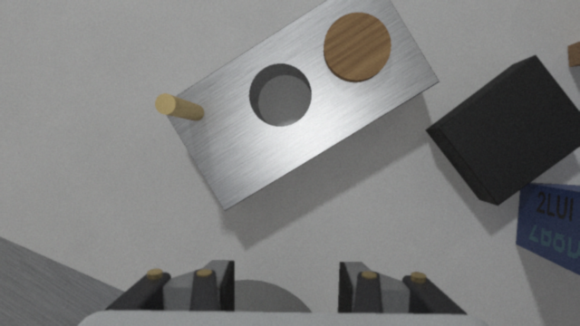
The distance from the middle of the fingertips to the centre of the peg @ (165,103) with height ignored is 9.0 cm.
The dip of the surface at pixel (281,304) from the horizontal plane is 90°.
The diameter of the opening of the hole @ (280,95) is 3.5 cm.
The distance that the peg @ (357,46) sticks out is 0.9 cm.
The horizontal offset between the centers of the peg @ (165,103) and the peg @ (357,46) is 9.3 cm.
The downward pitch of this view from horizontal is 86°.
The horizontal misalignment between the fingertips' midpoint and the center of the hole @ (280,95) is 8.0 cm.
